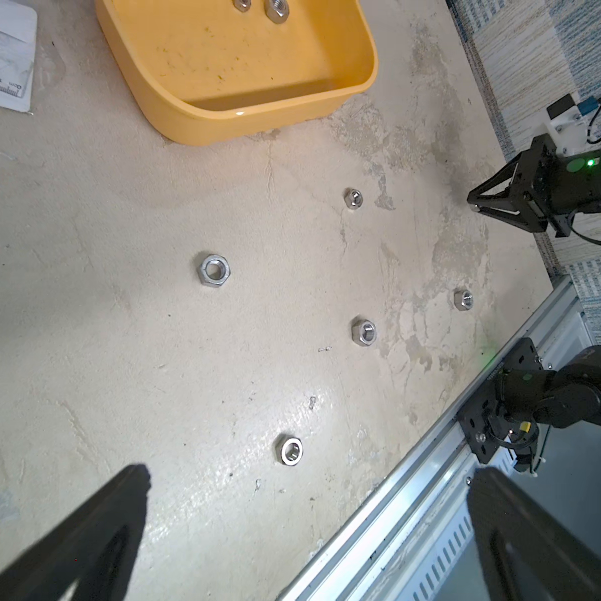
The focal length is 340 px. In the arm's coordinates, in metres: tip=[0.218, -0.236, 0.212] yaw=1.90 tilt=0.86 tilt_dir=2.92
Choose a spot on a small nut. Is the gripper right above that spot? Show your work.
Small nut: pixel (364, 330)
Going straight down, the gripper lands at: (184, 417)
Gap right in the picture ≈ 0.176 m
Gap up in the picture ≈ 0.072 m
Picture right, in the arm's axes = (cos(yaw), sin(yaw)) = (cos(1.90), sin(1.90)) = (-0.323, 0.946)
Picture up, in the arm's axes = (-sin(yaw), cos(yaw)) = (-0.946, -0.323)
Move = gap right × picture right + gap up × picture up = 0.176 × (-0.323, 0.946) + 0.072 × (-0.946, -0.323) = (-0.125, 0.143) m
Goal = tip + move = (0.218, -0.236) + (-0.125, 0.143) = (0.093, -0.093) m
Length of the move = √((-0.125)² + 0.143²) = 0.190 m
Lined up (within 0.02 m)? 0.190 ≥ 0.02, so no
